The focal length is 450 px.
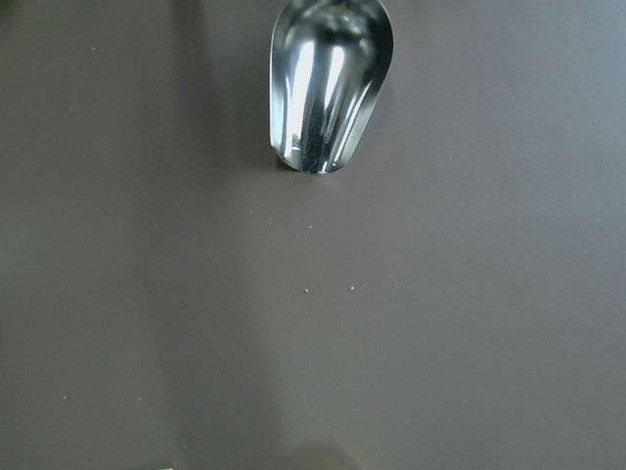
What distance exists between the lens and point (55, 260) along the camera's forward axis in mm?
395

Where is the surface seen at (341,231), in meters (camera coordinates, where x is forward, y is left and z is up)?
(0.394, -0.024, 0.002)

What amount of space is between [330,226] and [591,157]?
0.773ft

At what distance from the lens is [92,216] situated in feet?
1.297

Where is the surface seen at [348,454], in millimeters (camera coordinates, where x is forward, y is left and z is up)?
(390, -30, -191)

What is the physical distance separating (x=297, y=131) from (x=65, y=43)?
224 mm

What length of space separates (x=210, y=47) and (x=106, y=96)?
0.102 metres

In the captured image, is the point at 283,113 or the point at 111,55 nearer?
the point at 283,113

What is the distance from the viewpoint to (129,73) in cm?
39.8

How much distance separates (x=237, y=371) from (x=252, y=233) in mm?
120

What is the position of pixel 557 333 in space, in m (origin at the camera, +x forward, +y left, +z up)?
(0.391, -0.210, -0.086)

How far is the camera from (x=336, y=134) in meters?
0.376

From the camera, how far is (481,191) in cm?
39.4

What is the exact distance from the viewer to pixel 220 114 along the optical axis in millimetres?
396

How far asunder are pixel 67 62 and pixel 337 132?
0.248 metres

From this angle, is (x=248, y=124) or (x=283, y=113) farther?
(x=248, y=124)

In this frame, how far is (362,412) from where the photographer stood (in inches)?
15.37

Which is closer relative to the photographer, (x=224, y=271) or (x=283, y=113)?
(x=283, y=113)

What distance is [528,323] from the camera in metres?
0.391

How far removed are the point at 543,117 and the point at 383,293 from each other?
20.7 cm

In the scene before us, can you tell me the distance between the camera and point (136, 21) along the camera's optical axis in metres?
0.398
